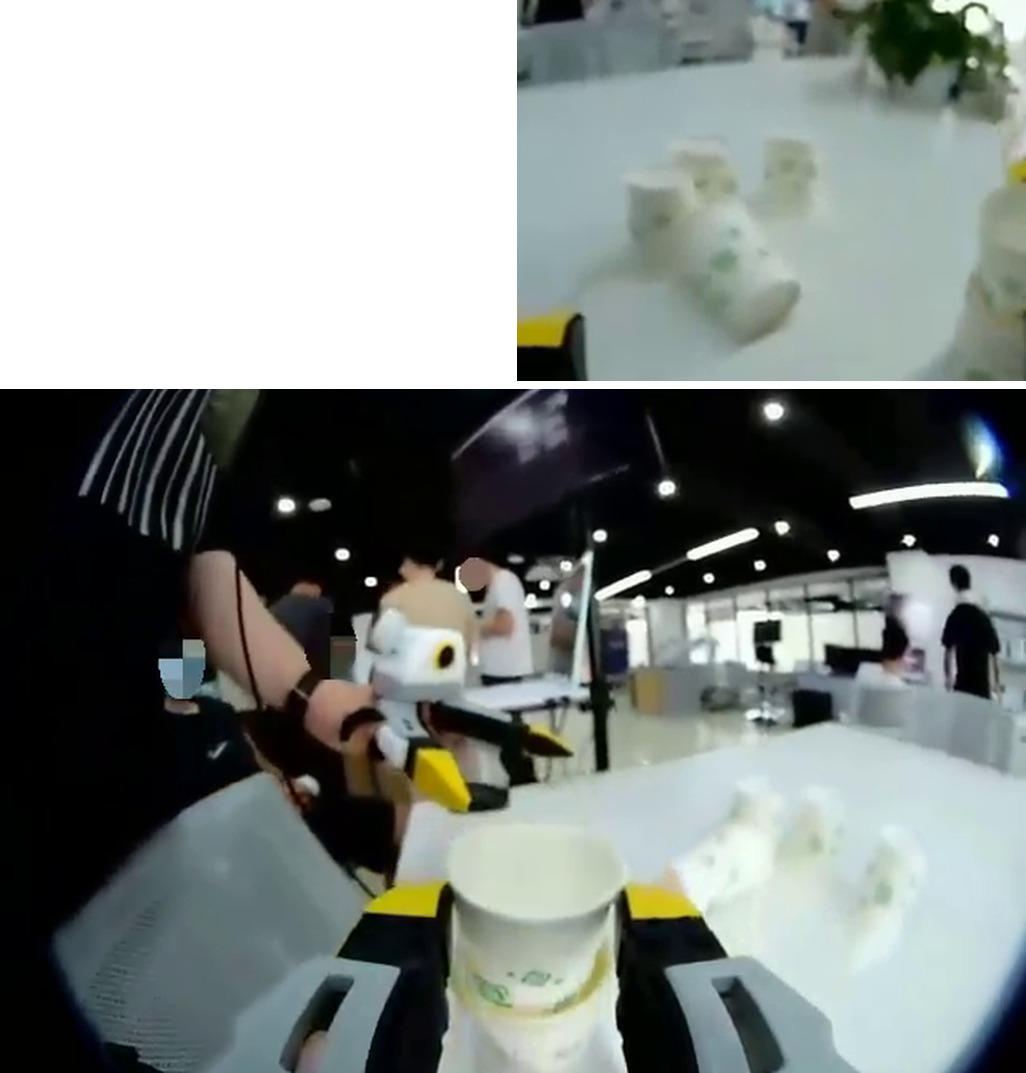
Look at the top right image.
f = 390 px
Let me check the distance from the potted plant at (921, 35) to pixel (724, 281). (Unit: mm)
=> 728 mm
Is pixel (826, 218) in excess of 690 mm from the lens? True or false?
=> false
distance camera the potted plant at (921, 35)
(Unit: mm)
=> 758 mm
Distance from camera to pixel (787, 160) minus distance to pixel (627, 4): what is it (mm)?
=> -3793 mm
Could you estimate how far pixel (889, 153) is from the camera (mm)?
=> 579 mm
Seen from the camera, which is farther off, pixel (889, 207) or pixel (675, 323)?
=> pixel (889, 207)
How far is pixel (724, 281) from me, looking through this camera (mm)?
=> 266 mm
